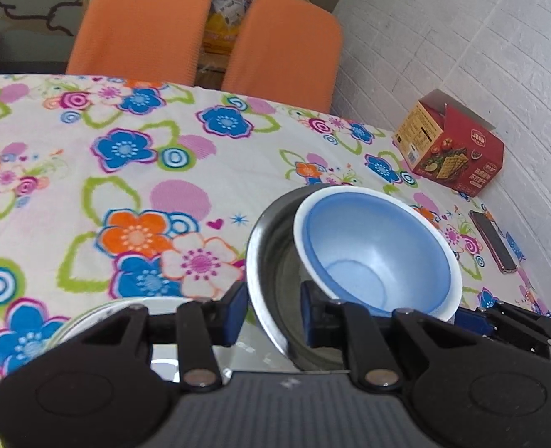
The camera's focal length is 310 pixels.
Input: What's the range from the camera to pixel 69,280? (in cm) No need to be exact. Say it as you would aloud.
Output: twenty-one centimetres
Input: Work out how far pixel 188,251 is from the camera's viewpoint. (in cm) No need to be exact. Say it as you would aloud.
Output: twenty-eight centimetres
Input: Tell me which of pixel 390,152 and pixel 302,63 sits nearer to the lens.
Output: pixel 390,152
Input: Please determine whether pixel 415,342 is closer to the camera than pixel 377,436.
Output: no
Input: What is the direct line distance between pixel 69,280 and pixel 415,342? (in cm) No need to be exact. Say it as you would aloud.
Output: twenty-five centimetres
